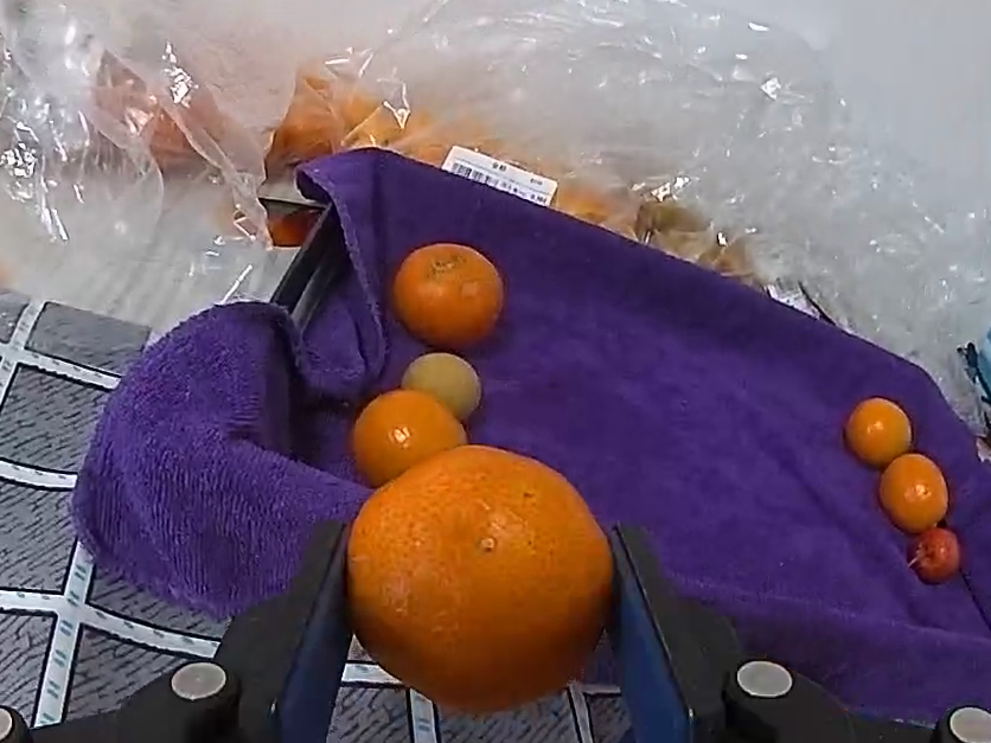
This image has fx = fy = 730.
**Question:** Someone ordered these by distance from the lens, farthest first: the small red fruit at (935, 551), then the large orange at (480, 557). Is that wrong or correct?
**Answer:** correct

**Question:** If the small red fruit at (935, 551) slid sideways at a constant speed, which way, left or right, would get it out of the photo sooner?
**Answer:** right

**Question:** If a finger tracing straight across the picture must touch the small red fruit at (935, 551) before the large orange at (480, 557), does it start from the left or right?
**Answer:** right

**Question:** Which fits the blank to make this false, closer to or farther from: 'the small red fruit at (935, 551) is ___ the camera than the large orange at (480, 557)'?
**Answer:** closer to

